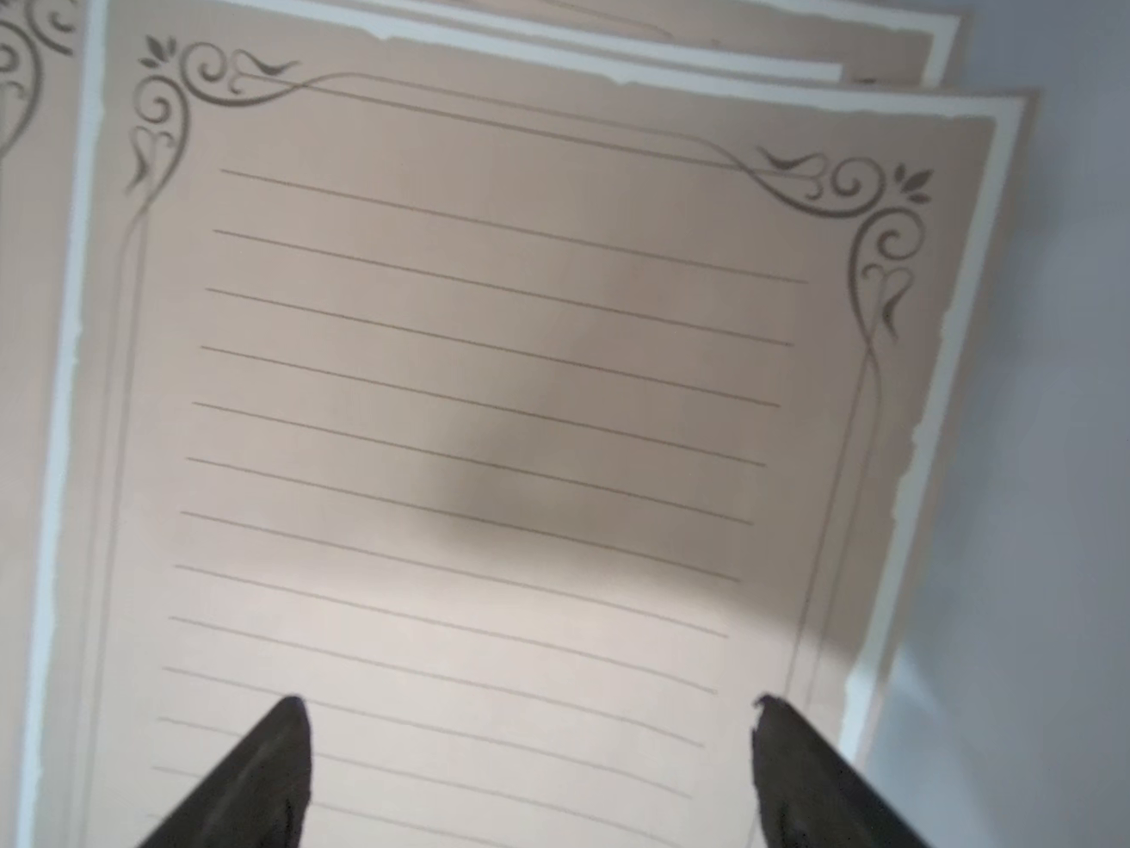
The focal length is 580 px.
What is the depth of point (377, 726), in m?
0.14
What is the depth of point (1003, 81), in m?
0.11
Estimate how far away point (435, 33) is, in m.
0.12
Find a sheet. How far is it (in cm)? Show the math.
Location: (504, 389)
Opposite edges: (55, 425), (912, 557)
Apparent span = sqrt((912 - 55)^2 + (557 - 425)^2) = 867 px
Real span ≈ 19.1 cm
Depth = focal length * real span / apparent span = 580 * 19.1 / 867 = 12.8 cm
